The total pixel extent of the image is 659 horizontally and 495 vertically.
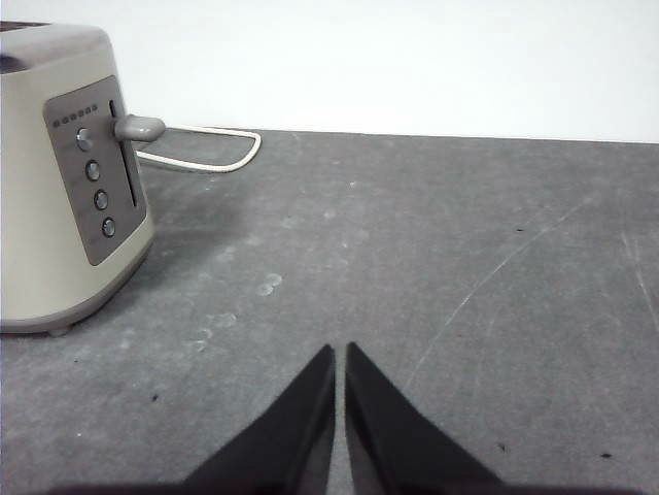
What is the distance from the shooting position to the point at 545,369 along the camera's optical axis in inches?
11.65

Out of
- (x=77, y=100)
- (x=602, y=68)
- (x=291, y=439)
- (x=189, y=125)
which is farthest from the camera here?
(x=189, y=125)

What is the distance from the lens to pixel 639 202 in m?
0.508

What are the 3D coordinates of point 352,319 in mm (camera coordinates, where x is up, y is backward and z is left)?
(-53, -337, -11)

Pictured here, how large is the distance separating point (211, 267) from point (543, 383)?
0.267 meters

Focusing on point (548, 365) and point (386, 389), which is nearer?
point (386, 389)

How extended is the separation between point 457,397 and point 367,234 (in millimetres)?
203

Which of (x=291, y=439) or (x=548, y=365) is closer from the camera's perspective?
(x=291, y=439)

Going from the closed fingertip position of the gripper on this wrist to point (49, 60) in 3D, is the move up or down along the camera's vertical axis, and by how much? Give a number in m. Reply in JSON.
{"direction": "up", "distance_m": 0.134}

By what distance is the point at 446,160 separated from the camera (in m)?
0.622

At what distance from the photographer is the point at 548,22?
615 mm

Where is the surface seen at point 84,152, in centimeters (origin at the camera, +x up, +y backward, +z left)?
(6.0, -29.6, 16.0)

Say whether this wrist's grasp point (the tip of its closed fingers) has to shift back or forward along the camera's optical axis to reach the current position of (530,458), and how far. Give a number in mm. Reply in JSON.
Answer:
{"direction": "forward", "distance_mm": 119}

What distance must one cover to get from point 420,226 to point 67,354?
31.6 cm

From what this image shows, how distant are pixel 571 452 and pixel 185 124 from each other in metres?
0.696

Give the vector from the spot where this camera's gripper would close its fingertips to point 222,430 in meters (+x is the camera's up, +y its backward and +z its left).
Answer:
(-0.072, -0.133, 0.064)

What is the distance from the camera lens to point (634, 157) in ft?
2.075

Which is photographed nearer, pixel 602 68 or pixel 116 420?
pixel 116 420

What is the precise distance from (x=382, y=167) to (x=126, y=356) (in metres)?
0.394

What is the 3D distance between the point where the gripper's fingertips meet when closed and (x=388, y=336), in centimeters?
20.4

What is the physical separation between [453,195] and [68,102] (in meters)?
0.384

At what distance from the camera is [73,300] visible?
0.308 metres

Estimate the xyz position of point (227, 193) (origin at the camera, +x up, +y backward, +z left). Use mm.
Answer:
(60, -528, 126)

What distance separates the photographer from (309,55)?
67.7 cm

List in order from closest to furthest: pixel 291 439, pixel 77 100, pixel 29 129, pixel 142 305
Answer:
1. pixel 291 439
2. pixel 29 129
3. pixel 77 100
4. pixel 142 305

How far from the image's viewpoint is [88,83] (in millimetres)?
294

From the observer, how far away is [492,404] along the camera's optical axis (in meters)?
0.272
